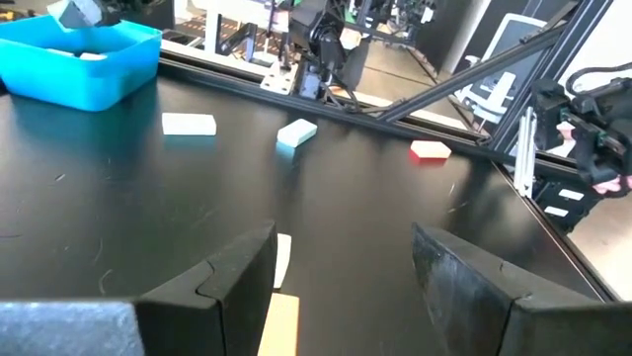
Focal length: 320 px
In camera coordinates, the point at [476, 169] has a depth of 528 millimeters.
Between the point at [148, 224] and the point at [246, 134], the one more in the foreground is the point at [148, 224].
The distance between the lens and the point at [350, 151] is 466 millimeters.
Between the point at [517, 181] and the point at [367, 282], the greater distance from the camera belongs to the point at [517, 181].
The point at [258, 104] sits 518 millimeters from the camera.
